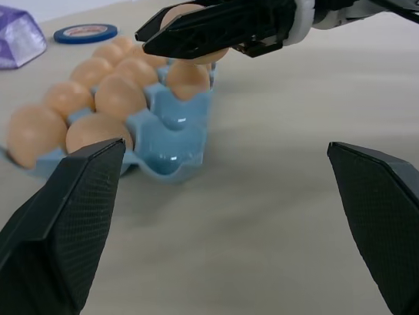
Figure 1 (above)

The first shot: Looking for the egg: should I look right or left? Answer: Left.
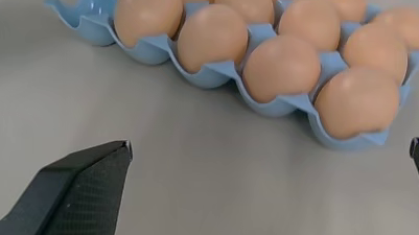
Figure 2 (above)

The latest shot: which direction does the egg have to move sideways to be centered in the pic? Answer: Left.
